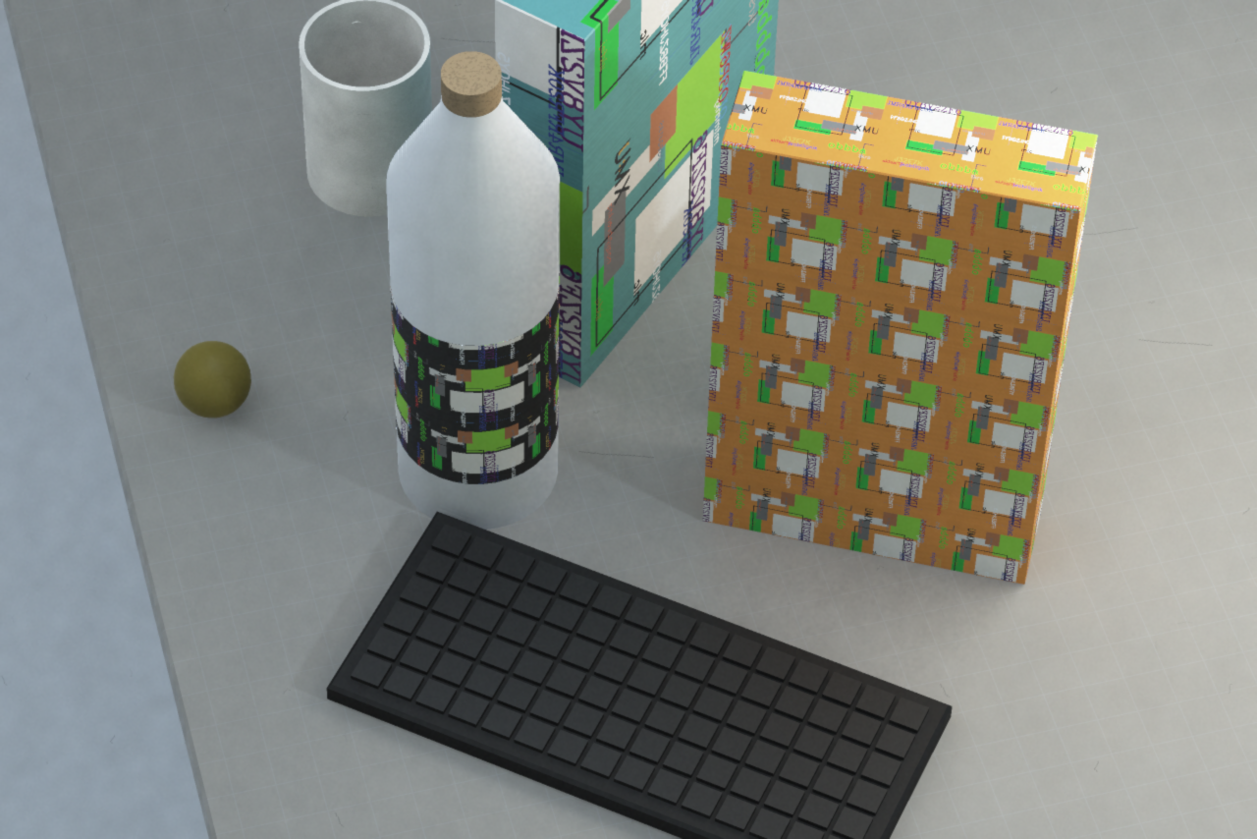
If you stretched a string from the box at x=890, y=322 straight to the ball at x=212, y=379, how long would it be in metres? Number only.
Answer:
0.40
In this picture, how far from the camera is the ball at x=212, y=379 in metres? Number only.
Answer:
2.31
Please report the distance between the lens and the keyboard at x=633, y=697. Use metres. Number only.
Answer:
2.20
